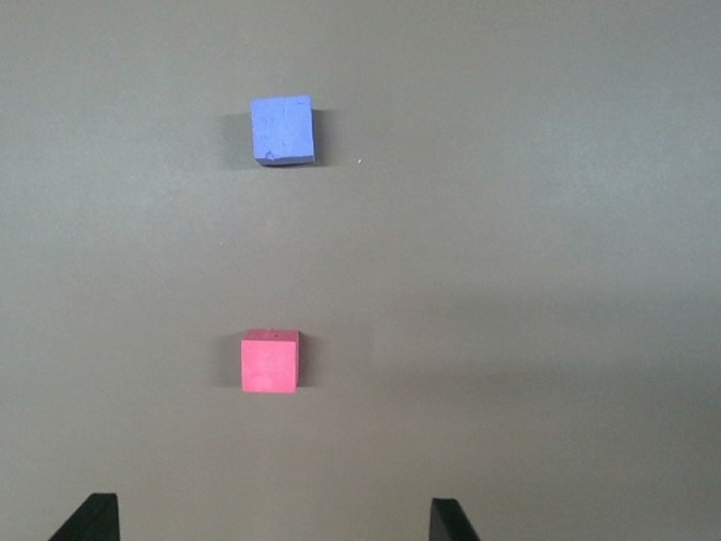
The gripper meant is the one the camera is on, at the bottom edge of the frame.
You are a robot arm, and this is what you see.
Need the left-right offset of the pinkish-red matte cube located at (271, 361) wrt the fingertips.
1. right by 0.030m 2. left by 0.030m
2
